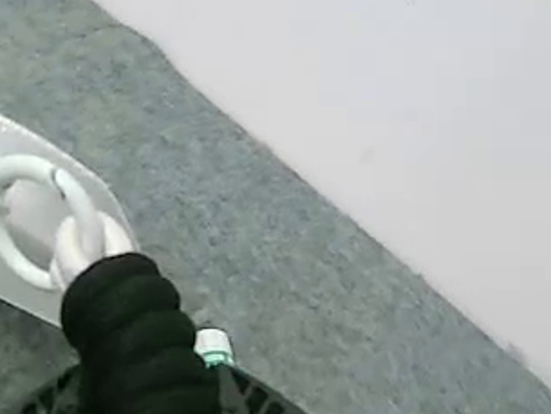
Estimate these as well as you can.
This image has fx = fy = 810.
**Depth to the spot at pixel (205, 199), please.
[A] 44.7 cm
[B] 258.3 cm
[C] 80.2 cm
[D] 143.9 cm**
A

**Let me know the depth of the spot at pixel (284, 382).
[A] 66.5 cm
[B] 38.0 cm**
B

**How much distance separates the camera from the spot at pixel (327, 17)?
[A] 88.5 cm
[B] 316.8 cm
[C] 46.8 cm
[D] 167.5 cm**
C

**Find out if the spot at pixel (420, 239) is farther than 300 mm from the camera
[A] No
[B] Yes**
B

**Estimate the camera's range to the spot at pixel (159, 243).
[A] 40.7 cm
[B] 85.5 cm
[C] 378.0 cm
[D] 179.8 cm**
A

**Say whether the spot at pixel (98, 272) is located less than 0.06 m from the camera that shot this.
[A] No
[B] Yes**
A

